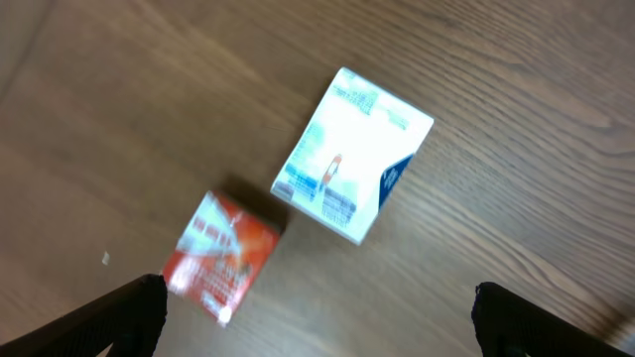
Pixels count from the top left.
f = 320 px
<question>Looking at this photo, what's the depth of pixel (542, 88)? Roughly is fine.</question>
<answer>It's 0.26m away.</answer>
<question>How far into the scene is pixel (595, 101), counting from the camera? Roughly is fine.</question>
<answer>0.25m.</answer>
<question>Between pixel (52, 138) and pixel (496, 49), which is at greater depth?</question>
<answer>It would be pixel (52, 138).</answer>
